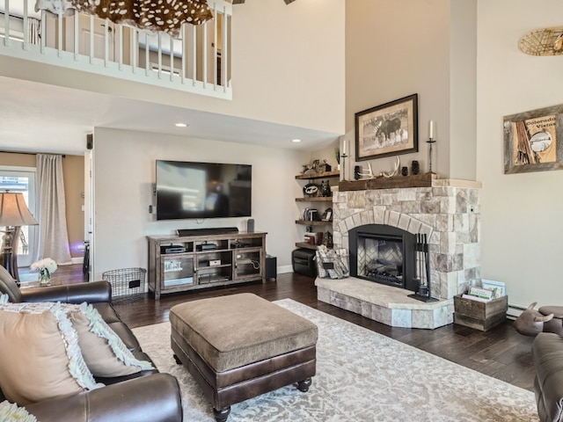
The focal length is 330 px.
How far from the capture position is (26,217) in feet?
10.4

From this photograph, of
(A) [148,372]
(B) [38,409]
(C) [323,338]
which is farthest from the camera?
(C) [323,338]

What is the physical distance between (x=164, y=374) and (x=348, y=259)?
11.6 ft

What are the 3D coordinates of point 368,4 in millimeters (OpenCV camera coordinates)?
(1173, -2792, 4445)

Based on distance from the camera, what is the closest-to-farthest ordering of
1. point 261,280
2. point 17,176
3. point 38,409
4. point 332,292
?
point 38,409 → point 332,292 → point 261,280 → point 17,176

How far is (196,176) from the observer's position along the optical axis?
488 cm

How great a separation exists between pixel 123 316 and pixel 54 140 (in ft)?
11.5

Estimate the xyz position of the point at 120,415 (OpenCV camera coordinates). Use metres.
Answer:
(-0.53, 0.67, 1.07)

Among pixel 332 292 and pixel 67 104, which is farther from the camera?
pixel 332 292

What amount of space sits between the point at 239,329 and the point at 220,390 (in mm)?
345

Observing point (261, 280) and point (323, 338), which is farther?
point (261, 280)

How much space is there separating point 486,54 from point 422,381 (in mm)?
3567

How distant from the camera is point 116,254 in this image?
15.0 ft

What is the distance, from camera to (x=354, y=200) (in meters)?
4.52

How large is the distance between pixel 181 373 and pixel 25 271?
556 centimetres

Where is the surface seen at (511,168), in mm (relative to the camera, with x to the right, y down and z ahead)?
(2481, -460, 3543)

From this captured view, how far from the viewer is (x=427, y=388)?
2.22 m

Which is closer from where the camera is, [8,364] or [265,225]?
[8,364]

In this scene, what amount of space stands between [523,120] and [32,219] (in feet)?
16.8

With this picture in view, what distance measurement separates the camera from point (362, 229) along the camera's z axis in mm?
4402

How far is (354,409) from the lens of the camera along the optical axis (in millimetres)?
2008

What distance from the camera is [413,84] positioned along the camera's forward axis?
3.86m

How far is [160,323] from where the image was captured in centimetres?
349
